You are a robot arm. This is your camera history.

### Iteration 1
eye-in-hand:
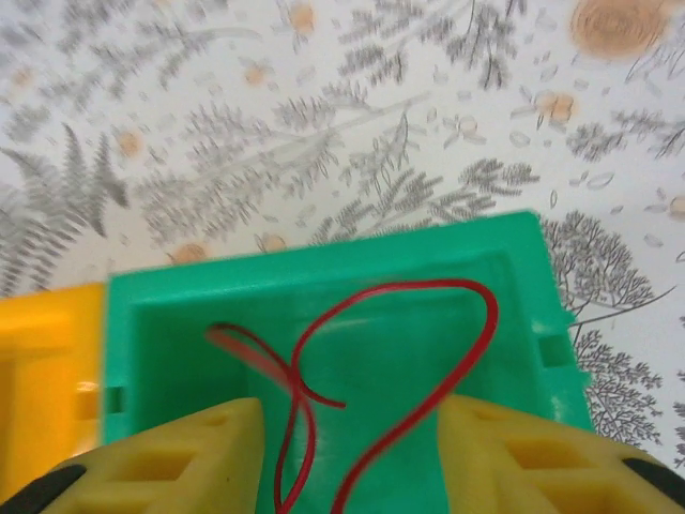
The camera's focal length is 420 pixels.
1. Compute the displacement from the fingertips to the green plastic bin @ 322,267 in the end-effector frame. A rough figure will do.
Left 1 cm, then up 2 cm, then forward 3 cm.

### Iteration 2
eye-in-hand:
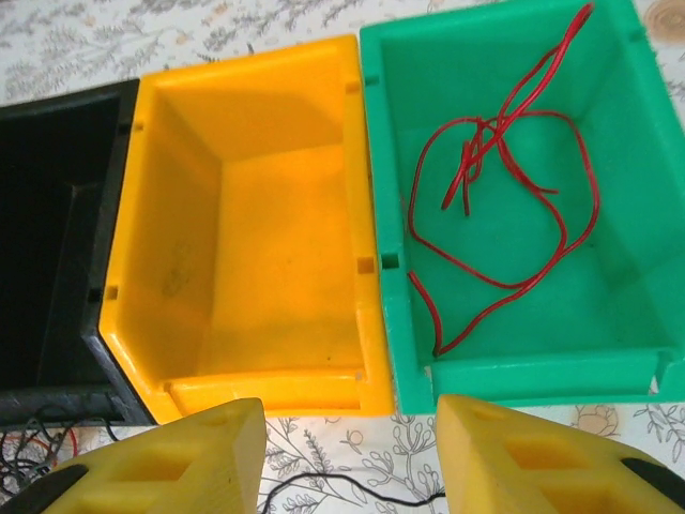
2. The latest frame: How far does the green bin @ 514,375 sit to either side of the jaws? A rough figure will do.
Right 7 cm.

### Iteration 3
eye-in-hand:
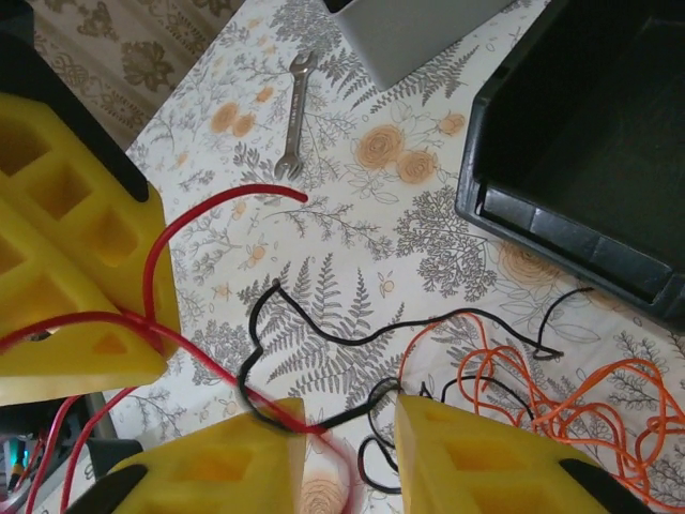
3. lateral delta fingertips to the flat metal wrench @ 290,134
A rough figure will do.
Left 5 cm.
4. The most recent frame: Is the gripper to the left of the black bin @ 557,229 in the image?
Yes.
